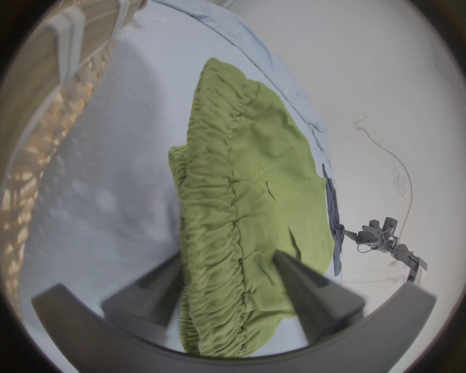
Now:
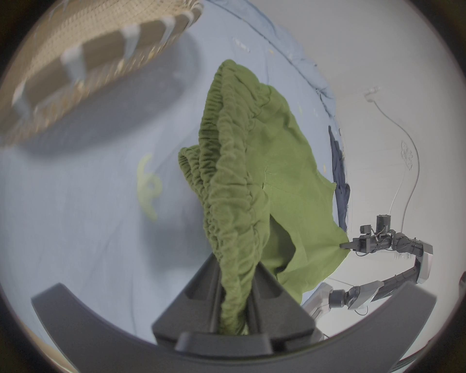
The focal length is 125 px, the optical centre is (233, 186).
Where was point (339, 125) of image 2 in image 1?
[329, 157]
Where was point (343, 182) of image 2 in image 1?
[337, 222]
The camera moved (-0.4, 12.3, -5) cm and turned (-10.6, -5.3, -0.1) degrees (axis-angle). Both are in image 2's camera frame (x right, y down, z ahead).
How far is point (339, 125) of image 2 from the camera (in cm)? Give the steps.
In image 1: (329, 157)
Lens distortion: too large to triangulate
Depth: about 89.9 cm
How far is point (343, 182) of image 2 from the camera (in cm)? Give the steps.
In image 1: (337, 222)
Lens distortion: too large to triangulate
Depth: about 57.4 cm
